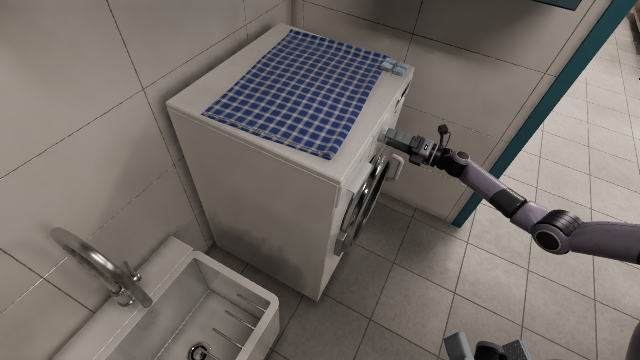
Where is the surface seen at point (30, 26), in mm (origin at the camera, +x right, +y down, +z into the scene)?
(-529, -281, 590)

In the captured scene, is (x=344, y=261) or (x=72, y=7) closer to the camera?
(x=72, y=7)

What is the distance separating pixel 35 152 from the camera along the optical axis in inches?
26.94

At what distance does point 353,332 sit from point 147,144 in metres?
1.065

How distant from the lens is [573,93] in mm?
2643

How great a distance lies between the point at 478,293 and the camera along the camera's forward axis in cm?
149.9

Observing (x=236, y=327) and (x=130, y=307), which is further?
(x=236, y=327)

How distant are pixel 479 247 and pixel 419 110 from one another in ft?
2.641

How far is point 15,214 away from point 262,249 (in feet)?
2.503

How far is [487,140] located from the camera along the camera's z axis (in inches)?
51.84

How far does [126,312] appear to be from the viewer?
104.0 cm

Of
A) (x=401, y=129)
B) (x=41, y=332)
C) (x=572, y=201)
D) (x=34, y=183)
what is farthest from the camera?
(x=572, y=201)

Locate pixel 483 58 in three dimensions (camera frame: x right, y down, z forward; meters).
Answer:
(0.567, -0.421, 1.118)

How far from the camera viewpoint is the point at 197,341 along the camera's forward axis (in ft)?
4.139

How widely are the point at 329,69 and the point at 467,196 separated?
95.8 cm

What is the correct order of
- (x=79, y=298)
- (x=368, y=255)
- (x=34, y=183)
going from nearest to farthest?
(x=34, y=183), (x=79, y=298), (x=368, y=255)

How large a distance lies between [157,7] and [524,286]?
182.1 cm

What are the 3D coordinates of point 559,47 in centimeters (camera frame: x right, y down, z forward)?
(73.9, -40.9, 99.5)

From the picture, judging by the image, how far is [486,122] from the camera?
4.159 ft

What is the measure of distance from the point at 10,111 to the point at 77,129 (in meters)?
0.134

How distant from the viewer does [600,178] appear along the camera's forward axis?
2.038 metres

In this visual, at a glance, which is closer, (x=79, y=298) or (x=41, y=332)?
(x=41, y=332)

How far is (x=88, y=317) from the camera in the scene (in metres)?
1.021
